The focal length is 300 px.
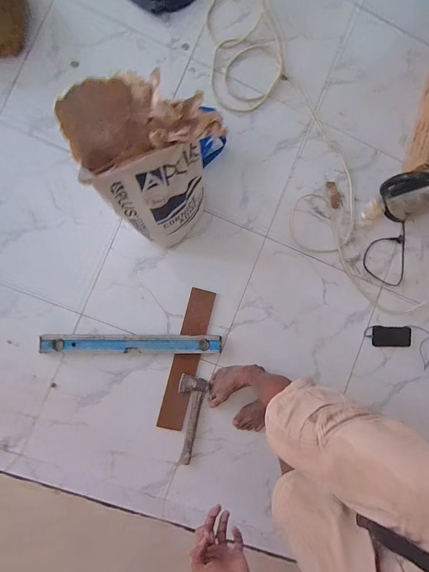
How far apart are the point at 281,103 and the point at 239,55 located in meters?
0.225

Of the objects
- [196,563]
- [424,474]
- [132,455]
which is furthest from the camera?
[132,455]

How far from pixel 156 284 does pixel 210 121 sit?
60.6 centimetres

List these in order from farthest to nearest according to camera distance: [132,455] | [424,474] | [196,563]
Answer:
[132,455]
[196,563]
[424,474]

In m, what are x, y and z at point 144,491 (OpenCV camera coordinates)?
(-0.230, 0.675, 0.973)

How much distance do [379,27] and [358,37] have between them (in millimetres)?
85

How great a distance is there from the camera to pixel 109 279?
1.006m

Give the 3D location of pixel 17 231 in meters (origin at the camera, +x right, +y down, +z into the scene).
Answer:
(-0.646, -0.177, 0.968)

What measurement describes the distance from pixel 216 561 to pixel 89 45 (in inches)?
56.40

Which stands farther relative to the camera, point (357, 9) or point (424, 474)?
point (357, 9)

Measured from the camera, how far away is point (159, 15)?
3.335 feet

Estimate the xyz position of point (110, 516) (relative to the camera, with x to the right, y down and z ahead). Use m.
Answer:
(-0.310, 0.691, 0.885)

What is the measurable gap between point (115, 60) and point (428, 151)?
1.165 m

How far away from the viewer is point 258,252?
1.064 metres

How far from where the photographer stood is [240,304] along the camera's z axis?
105.4cm

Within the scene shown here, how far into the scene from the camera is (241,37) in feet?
3.479

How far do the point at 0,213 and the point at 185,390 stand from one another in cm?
84.3

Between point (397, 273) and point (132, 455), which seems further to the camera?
point (397, 273)

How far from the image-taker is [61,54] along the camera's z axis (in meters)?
0.984

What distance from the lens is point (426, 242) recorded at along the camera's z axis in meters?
1.138

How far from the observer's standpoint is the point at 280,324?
106.8cm

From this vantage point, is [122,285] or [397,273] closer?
[122,285]

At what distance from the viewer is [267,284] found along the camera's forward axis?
1.062m
